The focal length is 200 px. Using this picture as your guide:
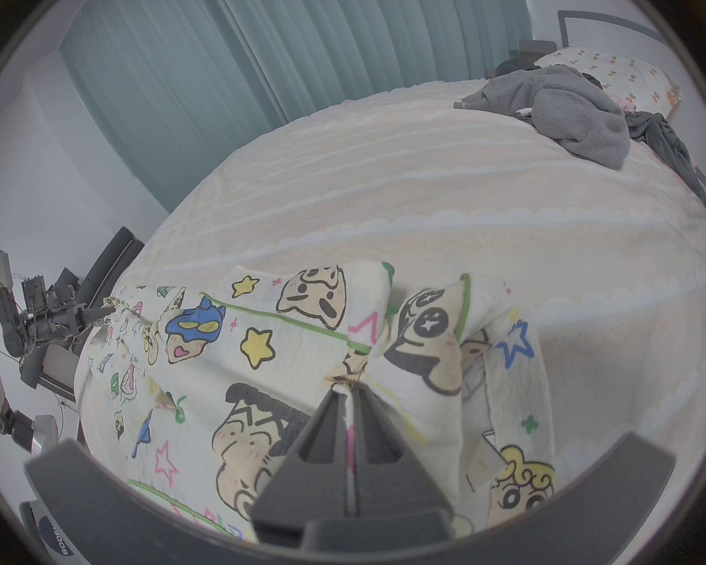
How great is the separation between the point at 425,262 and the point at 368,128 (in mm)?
374

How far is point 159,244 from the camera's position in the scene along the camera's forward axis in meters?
0.43

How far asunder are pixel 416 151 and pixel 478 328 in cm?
24.1

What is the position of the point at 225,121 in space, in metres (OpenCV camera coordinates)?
(-0.887, -1.137, 1.026)

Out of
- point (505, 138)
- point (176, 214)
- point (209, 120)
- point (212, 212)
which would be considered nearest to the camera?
point (505, 138)

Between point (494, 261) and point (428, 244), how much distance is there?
45 mm

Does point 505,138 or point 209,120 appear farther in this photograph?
point 209,120

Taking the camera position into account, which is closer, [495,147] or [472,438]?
[472,438]

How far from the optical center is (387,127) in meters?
0.32

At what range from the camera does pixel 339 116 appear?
1.782 ft

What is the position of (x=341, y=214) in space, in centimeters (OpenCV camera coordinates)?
(-1.0, -6.4, 18.6)

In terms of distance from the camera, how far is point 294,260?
6.60 inches

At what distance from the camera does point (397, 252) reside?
0.14m

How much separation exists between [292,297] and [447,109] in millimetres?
451

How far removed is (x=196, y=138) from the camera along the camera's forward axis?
1.09 m

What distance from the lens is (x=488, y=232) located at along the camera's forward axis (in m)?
0.12

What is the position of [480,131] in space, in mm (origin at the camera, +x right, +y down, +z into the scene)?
(187, -218, 222)

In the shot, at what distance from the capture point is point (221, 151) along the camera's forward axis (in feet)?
3.97

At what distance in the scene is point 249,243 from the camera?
0.22 m

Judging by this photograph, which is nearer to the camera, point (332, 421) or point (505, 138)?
point (332, 421)

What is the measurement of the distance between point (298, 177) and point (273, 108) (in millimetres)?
1263

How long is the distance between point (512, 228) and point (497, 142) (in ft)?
0.57

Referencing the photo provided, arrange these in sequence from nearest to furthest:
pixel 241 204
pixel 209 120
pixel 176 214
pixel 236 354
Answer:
pixel 236 354 < pixel 241 204 < pixel 176 214 < pixel 209 120
